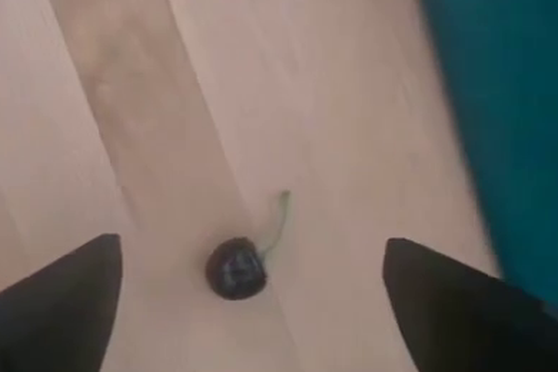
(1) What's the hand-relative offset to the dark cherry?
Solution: Left 0.1 cm; down 4.2 cm; forward 6.8 cm
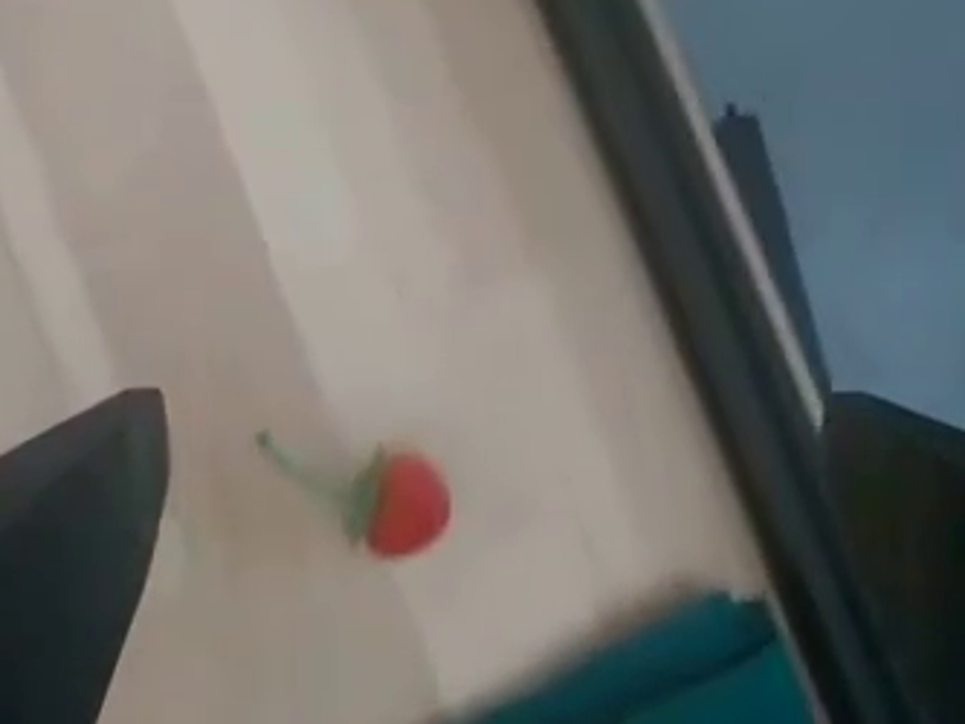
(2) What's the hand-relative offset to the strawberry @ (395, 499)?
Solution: Left 0.9 cm; down 7.7 cm; forward 11.0 cm
